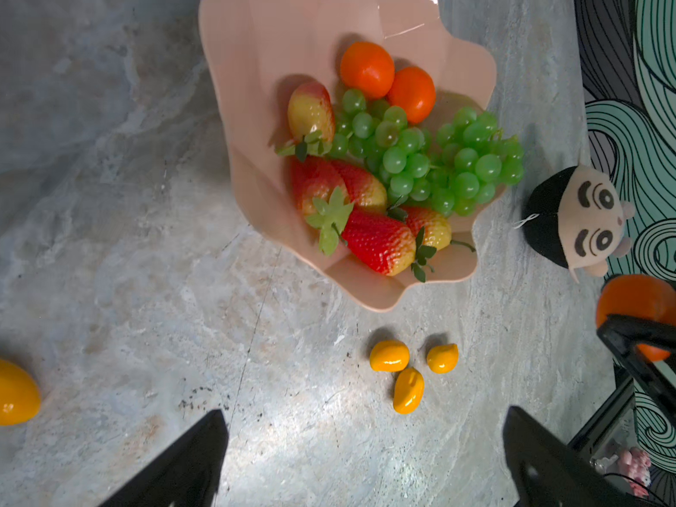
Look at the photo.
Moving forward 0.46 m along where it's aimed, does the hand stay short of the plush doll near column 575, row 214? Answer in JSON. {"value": false}
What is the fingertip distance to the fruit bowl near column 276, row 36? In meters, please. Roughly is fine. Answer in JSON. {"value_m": 0.22}
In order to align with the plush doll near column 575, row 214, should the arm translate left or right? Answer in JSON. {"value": "right"}
